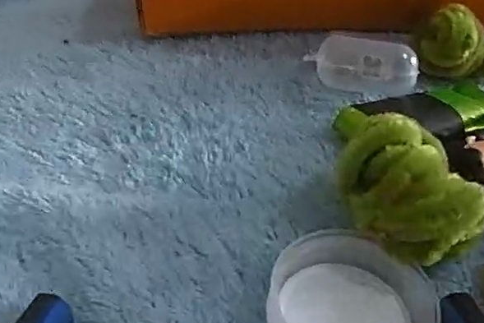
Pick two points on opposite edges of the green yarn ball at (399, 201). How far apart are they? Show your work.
Actual size ≈ 2.7 cm
Opposite edges: (367, 234), (445, 156)
Size in pixels = √((445 - 367)² + (234 - 156)²) = 110 px
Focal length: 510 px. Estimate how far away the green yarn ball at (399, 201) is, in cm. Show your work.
Depth = focal length × actual size / size in pixels = 510 × 2.7 / 110 = 12.5 cm
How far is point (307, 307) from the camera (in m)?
0.119
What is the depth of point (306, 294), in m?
0.121
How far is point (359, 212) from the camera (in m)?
0.121
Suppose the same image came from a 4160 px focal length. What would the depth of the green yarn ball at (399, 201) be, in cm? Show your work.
Depth = focal length × actual size / size in pixels = 4160 × 2.7 / 110 = 102.1 cm
